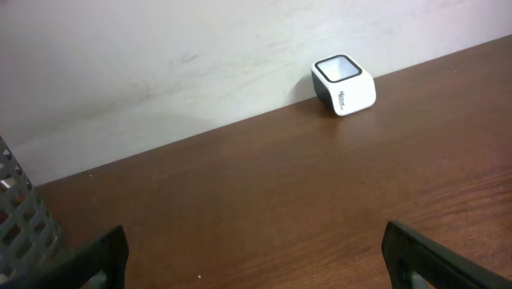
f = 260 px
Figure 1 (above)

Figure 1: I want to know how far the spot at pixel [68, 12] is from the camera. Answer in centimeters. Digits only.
49.2
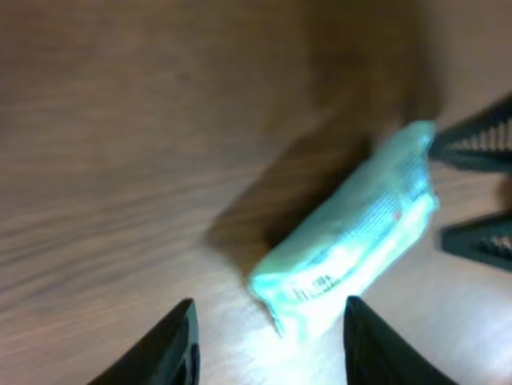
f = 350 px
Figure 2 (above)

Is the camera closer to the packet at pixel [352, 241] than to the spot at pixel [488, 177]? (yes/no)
yes
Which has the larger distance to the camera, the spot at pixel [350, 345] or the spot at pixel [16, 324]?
spot at pixel [16, 324]
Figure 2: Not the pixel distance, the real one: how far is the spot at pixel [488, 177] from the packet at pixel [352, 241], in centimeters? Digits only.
19.9
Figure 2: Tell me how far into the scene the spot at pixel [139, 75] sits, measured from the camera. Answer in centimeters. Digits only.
13.6
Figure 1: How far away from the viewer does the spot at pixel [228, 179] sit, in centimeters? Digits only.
44.2
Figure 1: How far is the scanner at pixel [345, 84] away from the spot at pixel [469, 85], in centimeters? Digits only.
23.6
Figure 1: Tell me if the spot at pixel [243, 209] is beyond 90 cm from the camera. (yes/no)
no
